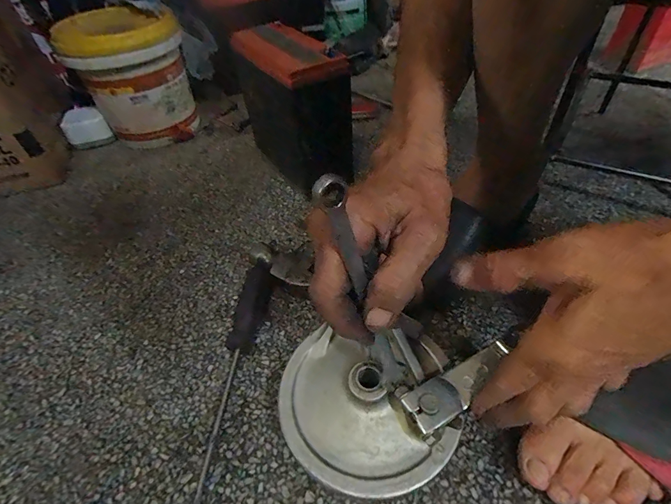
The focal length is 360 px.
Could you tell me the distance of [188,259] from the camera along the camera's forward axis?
17.30 inches

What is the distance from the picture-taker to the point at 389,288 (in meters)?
0.18

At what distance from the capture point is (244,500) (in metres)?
0.27

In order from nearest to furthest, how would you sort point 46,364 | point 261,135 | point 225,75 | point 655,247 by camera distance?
point 655,247 → point 46,364 → point 261,135 → point 225,75

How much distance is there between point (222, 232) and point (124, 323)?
0.15 meters

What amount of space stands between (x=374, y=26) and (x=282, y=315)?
0.84 meters

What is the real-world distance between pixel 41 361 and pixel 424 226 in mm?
398

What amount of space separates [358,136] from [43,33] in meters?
0.69

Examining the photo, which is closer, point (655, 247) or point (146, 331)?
point (655, 247)

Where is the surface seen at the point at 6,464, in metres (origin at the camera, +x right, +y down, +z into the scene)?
(-0.270, 0.174, 0.297)

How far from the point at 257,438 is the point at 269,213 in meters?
0.28

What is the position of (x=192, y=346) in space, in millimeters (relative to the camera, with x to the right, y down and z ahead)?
(-141, 94, 357)

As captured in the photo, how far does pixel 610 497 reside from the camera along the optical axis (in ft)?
0.75

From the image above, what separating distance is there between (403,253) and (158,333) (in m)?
0.30

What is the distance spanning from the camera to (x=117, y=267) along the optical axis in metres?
0.44

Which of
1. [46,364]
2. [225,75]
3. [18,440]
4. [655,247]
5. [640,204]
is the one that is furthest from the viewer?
[225,75]

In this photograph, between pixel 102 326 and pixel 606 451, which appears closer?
pixel 606 451

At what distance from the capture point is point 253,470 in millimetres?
278

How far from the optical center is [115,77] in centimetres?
52.8

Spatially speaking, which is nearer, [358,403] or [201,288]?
[358,403]

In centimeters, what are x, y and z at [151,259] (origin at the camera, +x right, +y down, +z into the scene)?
(-22.4, 0.9, 44.2)

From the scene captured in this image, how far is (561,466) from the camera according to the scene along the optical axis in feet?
0.79

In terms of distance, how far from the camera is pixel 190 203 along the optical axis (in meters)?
0.52
